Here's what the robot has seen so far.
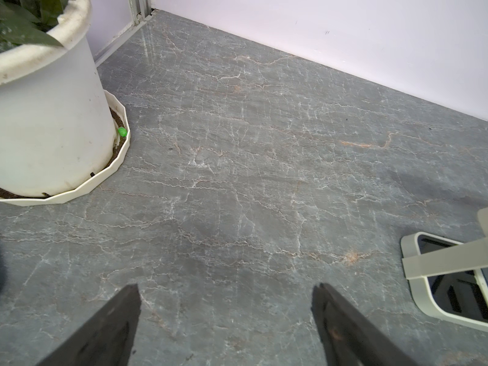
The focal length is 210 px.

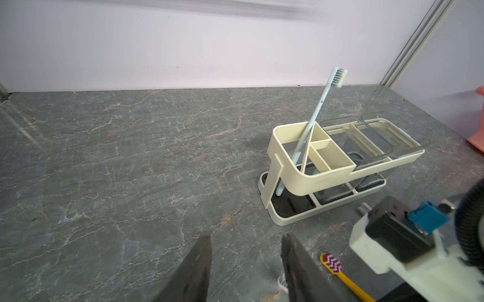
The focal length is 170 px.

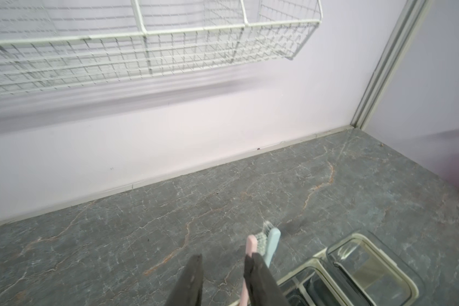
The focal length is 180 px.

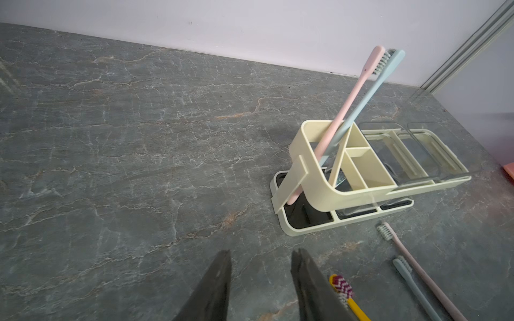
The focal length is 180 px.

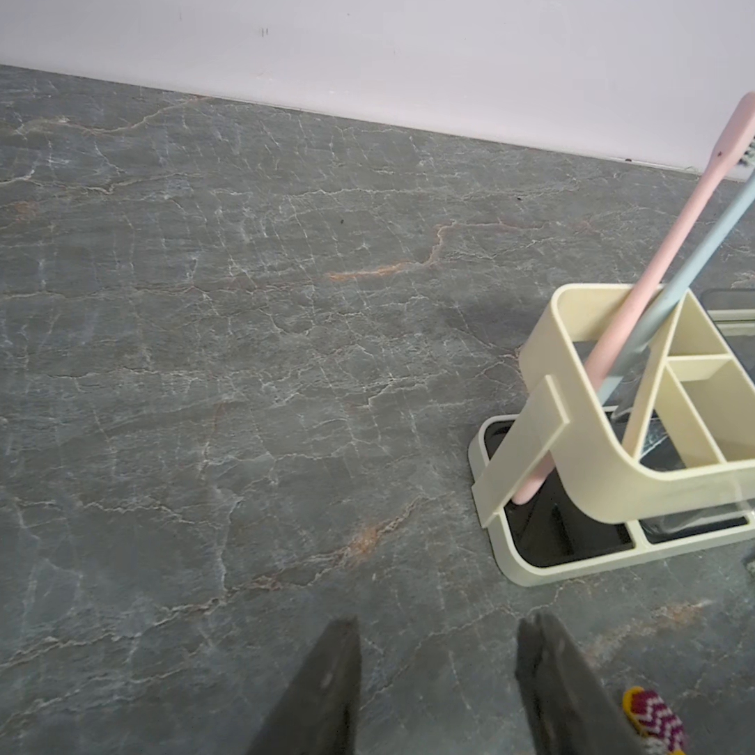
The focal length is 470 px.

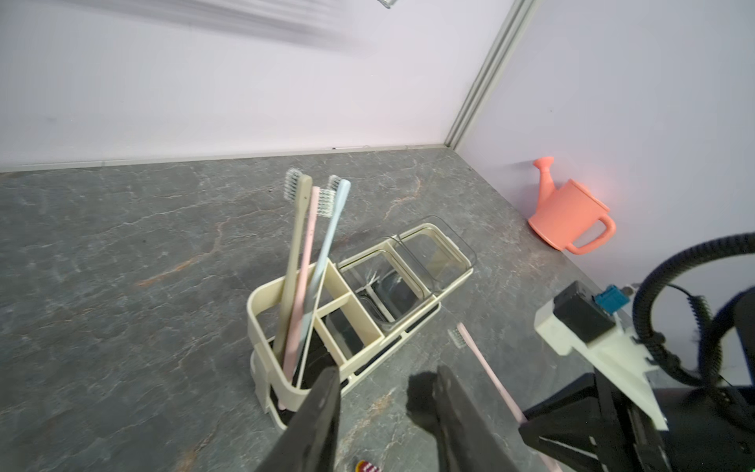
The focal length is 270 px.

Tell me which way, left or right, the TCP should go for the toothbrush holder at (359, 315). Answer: left
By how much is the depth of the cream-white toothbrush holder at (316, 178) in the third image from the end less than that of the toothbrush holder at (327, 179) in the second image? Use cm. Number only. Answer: 3.0
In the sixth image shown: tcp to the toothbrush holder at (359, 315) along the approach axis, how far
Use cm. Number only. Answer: 9.9
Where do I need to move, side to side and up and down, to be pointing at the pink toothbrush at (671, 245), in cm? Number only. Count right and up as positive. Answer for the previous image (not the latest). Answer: (9.2, 4.9)
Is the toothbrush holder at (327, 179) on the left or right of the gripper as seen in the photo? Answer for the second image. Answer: right
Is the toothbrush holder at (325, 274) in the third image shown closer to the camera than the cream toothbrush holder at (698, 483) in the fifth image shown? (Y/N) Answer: N
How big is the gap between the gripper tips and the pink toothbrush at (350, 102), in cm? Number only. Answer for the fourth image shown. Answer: 16.0
